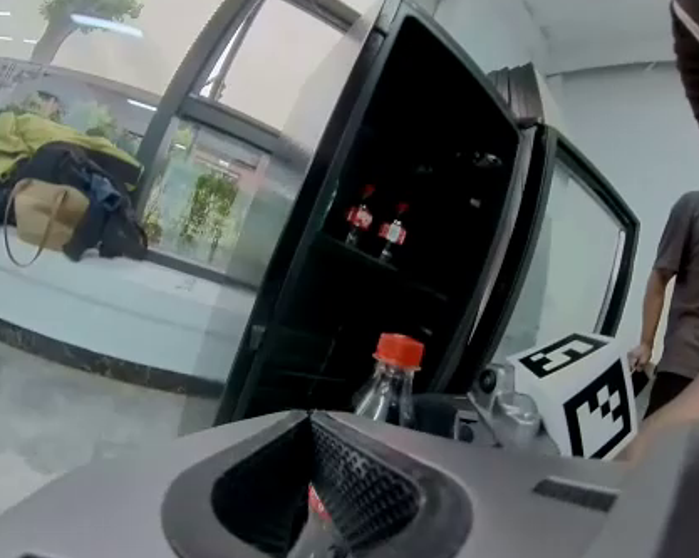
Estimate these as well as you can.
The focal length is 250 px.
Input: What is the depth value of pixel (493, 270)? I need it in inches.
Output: 18.0
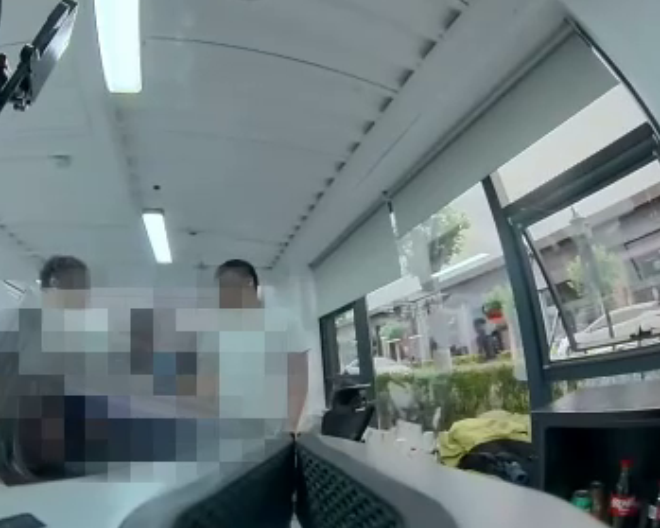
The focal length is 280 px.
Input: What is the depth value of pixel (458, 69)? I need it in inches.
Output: 54.9
